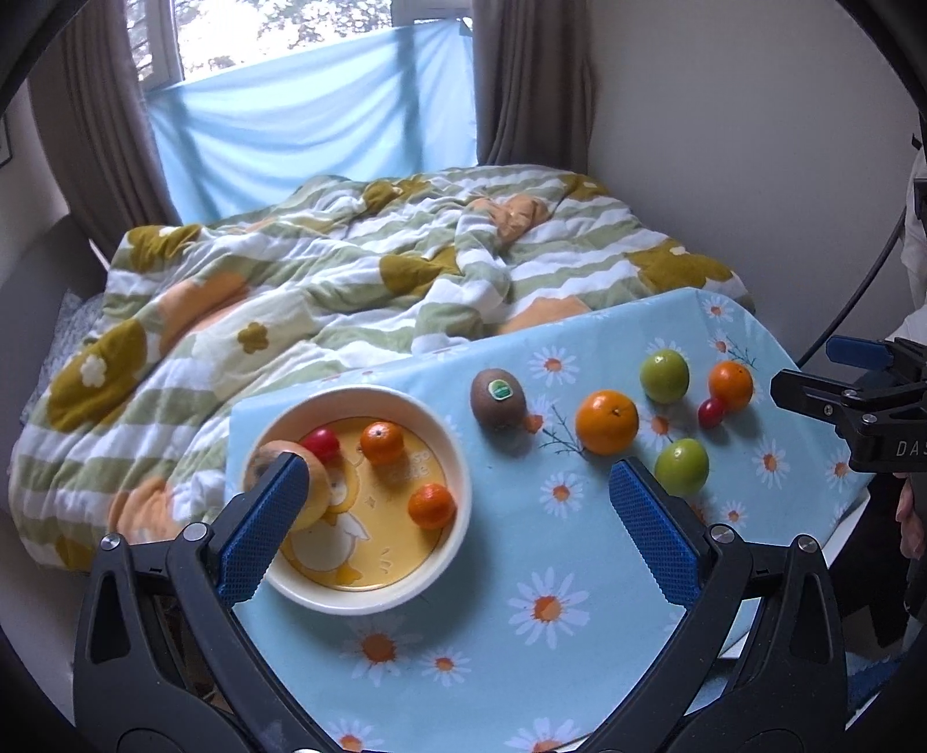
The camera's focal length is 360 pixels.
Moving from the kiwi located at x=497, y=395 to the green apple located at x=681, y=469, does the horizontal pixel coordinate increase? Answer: Yes.
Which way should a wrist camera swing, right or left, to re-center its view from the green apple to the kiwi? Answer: Left.
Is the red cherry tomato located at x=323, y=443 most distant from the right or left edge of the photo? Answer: Right.
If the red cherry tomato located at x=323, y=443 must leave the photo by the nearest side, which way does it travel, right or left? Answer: Left.
